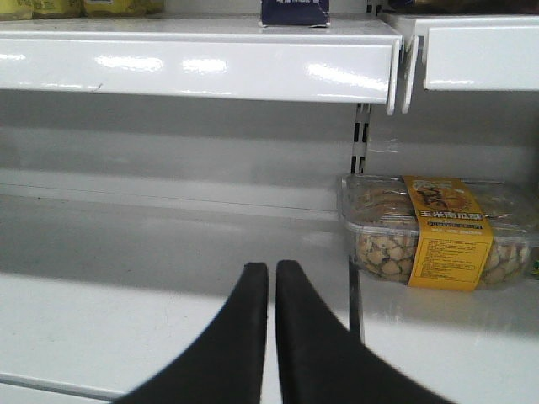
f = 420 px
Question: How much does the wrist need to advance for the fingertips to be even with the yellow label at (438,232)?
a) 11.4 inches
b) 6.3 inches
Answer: a)

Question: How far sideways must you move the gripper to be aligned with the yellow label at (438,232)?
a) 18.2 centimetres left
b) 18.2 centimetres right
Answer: b)

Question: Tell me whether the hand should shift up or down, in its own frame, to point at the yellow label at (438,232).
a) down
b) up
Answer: a)

